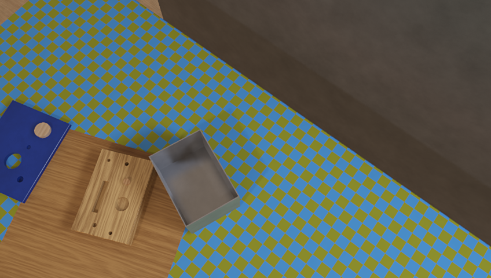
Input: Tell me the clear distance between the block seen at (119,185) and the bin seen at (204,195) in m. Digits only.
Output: 0.004
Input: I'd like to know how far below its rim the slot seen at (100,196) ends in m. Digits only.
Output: 0.008
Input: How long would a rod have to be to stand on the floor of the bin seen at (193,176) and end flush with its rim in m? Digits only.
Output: 0.082
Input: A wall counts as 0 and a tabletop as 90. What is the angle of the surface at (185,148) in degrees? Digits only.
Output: 0
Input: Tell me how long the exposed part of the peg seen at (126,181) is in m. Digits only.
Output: 0.006
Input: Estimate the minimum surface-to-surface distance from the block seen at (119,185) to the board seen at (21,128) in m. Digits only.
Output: 0.085
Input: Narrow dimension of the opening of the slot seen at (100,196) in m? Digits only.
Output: 0.010
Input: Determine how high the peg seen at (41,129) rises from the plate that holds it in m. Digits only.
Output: 0.007
